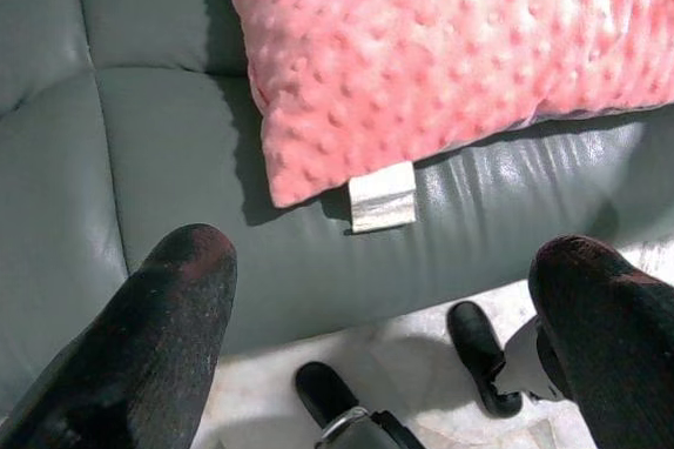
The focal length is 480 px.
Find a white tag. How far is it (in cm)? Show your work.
Pixel: (382, 195)
Edges: (350, 203), (416, 191)
Apparent size = √((416 − 350)² + (203 − 191)²) = 67 px
Real size ≈ 4.4 cm
Depth = focal length × real size ÷ apparent size = 480 × 4.4 ÷ 67 = 31.5 cm
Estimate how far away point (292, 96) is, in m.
0.281
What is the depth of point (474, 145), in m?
0.350
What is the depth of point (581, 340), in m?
0.083
